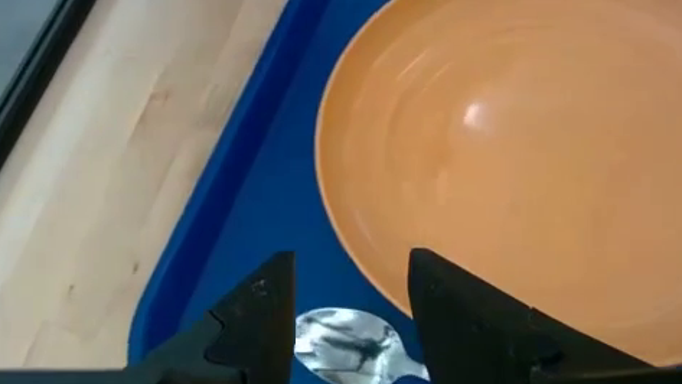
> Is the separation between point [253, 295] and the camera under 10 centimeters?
yes
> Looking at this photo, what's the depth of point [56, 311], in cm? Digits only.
31.3
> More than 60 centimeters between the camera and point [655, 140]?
no
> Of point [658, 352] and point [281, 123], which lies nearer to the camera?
point [658, 352]
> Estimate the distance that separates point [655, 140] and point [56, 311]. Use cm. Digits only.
38.9
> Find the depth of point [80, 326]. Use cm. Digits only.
30.4
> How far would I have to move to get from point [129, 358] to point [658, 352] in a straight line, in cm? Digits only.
26.9
